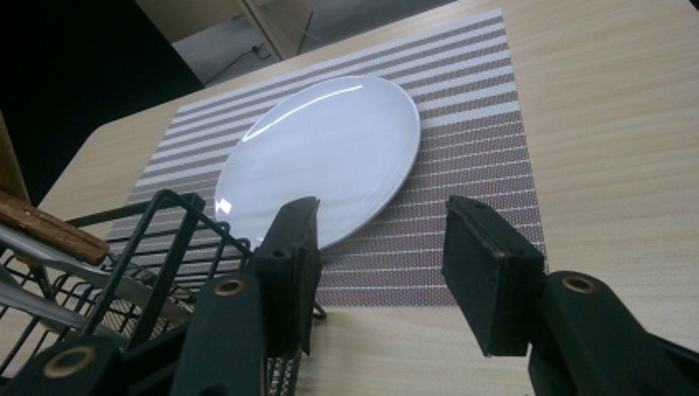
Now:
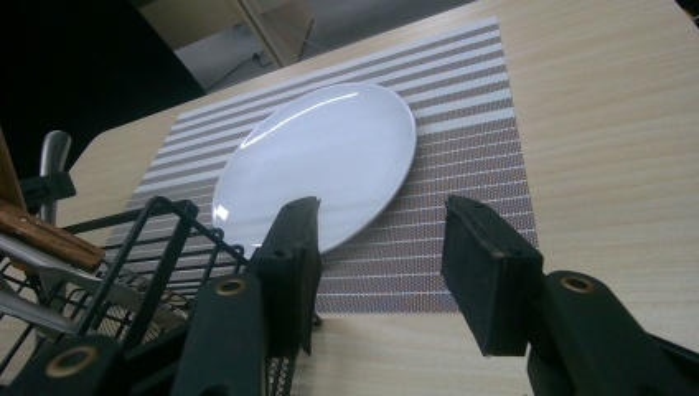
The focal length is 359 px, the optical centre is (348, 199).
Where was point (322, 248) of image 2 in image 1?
[326, 242]
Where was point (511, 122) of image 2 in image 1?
[516, 116]
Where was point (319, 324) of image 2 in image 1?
[323, 317]
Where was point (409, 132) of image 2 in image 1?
[413, 126]
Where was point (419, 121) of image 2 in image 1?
[423, 114]
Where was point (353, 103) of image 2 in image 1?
[356, 96]
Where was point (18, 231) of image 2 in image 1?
[23, 225]
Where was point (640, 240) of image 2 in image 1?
[646, 234]
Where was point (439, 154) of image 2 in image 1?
[443, 147]
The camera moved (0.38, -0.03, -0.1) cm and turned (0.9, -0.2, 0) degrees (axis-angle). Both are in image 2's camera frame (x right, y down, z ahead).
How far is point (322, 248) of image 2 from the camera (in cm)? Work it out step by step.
Same point in image 1: (326, 242)
Lens distortion: small
With the camera's turn undone = (326, 242) rotated by (-0.9, 0.2, 0) degrees = (327, 248)
Disparity in x = 327 − 322 = 5 px, too small to triangulate
Estimated depth ≈ 25.9 cm
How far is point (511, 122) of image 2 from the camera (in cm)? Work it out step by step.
Same point in image 1: (516, 116)
Lens distortion: small
With the camera's turn undone = (516, 116) rotated by (-0.9, 0.2, 0) degrees = (517, 122)
Disparity in x = 517 − 511 = 6 px, too small to triangulate
Estimated depth ≈ 27.3 cm
